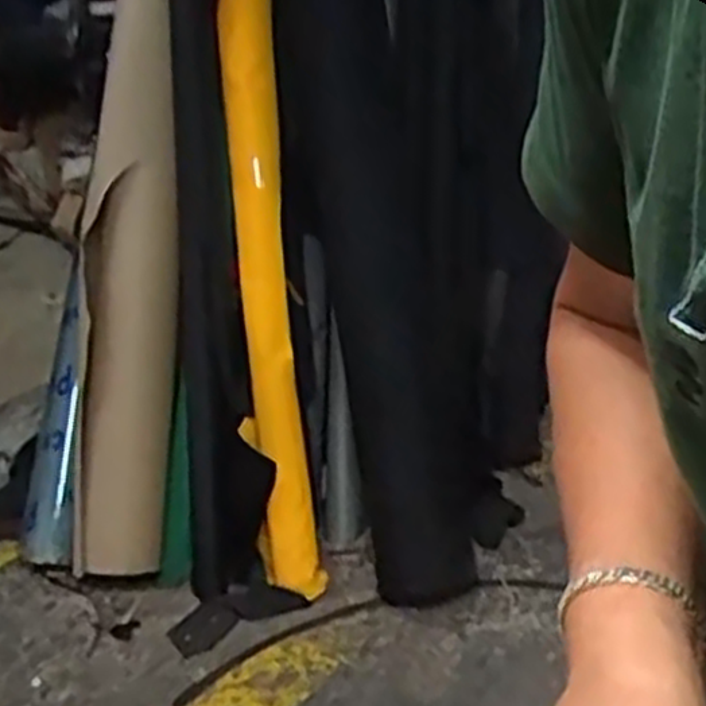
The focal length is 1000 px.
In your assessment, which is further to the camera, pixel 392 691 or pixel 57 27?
pixel 57 27

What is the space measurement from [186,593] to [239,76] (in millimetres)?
944

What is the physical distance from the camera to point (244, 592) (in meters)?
1.812

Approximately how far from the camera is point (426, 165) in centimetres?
196.1

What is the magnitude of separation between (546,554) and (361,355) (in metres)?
0.497

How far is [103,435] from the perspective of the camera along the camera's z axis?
1.765 m

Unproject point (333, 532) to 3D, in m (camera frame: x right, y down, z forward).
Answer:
(-0.036, 0.328, 1.837)

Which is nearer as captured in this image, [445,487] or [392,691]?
[392,691]

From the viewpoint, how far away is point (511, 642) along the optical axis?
1.604 m

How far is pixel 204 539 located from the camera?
1787mm

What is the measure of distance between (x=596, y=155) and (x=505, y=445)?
167.9 cm

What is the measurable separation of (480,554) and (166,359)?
2.211 ft

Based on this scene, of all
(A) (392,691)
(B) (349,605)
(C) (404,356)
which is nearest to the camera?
(A) (392,691)

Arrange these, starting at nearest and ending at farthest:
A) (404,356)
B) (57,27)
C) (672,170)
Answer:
(672,170) → (404,356) → (57,27)

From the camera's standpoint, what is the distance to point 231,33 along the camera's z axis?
1859 mm

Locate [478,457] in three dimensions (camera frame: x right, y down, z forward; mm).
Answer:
(252, 209, 2010)

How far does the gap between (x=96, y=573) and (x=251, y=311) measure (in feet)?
1.782

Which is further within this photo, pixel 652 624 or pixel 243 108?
pixel 243 108

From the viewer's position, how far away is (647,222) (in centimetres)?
29.0

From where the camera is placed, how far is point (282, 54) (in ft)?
6.034

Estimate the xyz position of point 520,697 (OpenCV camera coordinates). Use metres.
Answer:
(0.247, 0.508, 1.490)

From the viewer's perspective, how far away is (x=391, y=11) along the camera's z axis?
1.910 metres

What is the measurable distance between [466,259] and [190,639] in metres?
0.893
